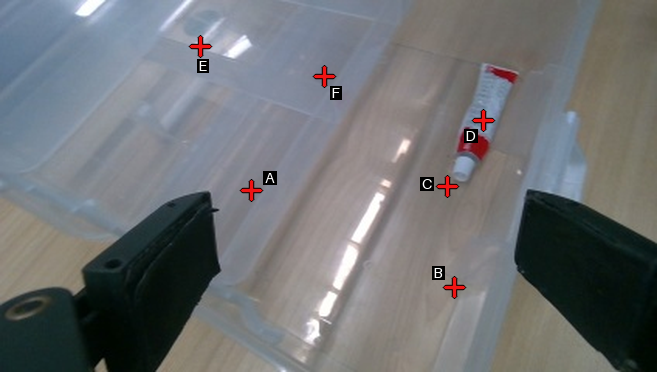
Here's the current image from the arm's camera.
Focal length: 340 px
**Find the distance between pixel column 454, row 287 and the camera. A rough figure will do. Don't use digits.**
two hundred fifty-four millimetres

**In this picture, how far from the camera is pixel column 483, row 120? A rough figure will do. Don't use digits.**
two hundred ninety-two millimetres

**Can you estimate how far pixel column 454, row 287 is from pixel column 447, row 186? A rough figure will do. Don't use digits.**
eighty-four millimetres

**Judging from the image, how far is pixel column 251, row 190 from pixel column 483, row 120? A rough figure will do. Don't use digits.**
two hundred seventeen millimetres

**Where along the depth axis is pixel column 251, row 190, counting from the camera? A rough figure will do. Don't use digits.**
three hundred eighteen millimetres

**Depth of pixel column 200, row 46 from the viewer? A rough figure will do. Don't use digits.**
four hundred eight millimetres

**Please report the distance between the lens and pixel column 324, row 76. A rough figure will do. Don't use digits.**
three hundred sixty-eight millimetres

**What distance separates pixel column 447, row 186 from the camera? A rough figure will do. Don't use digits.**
two hundred eighty-eight millimetres

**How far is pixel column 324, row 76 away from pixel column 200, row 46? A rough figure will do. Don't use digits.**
one hundred sixty-five millimetres

